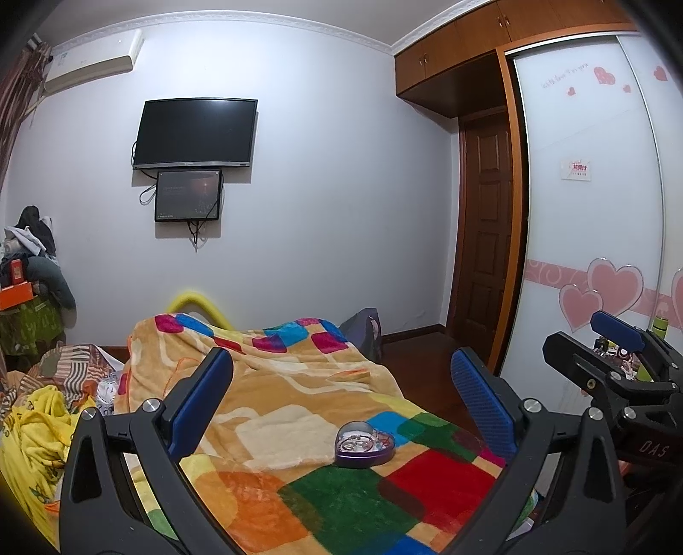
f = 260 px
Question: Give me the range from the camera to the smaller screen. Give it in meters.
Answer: Maybe 1.220 m.

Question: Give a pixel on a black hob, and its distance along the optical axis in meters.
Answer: I'd need a view that shows the black hob, and this one doesn't.

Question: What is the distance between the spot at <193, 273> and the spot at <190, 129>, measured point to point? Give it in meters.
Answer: Roughly 0.851 m.

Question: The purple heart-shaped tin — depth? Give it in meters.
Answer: 0.367 m, roughly.

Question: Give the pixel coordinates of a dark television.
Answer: <195, 132>

